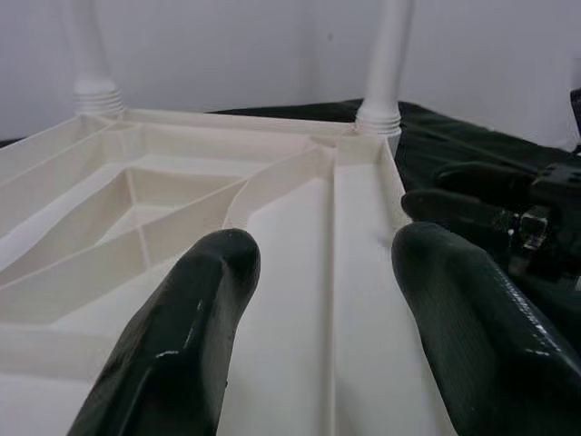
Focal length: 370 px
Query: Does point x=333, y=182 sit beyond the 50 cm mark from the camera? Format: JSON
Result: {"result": false}
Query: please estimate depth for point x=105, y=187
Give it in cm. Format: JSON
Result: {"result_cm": 28.0}
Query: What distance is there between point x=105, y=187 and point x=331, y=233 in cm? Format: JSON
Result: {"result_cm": 17.8}
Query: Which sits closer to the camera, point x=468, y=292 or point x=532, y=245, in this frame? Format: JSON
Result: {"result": "point x=468, y=292"}
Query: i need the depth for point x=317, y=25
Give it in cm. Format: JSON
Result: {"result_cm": 55.6}
